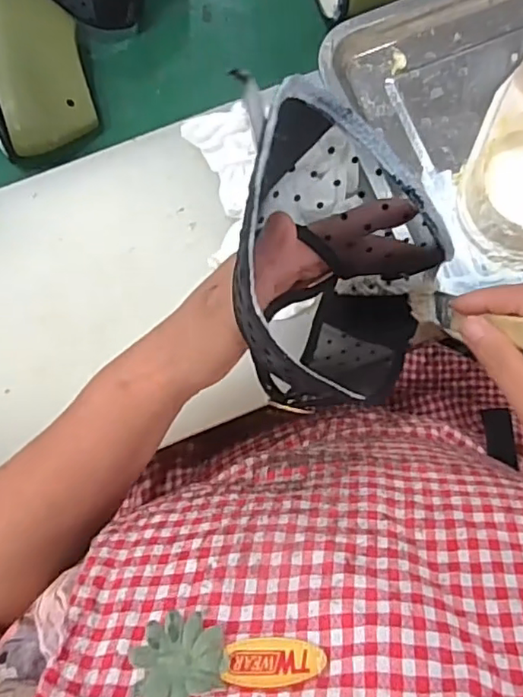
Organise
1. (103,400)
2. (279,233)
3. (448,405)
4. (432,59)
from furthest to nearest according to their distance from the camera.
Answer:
1. (448,405)
2. (432,59)
3. (103,400)
4. (279,233)

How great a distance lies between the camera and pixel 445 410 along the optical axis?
636 mm

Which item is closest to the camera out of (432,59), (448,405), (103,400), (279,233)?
(279,233)

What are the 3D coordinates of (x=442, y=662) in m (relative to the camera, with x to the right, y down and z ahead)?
(0.070, 0.119, 0.228)

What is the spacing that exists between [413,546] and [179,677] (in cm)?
11.5

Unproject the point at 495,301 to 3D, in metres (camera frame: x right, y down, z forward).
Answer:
(0.134, -0.027, 0.325)

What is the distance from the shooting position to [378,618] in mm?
243

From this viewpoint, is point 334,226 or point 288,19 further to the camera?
point 288,19

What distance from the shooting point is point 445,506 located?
0.30 metres

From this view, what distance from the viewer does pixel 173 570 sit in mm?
279

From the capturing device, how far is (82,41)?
571mm

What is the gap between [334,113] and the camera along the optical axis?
0.24 meters

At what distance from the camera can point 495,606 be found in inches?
9.87

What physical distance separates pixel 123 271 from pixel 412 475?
0.29 metres

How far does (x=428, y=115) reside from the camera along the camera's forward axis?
475 mm

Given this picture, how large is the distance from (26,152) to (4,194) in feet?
0.18

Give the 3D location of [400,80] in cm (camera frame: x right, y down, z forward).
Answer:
(11.9, -22.9, 48.0)

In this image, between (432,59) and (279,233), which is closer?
(279,233)

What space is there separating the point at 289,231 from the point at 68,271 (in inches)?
11.63

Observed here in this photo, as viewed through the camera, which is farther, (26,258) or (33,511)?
(26,258)

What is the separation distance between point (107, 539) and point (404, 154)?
360 millimetres

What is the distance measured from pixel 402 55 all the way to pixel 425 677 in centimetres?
45.6

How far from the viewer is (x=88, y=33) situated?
1.878 ft
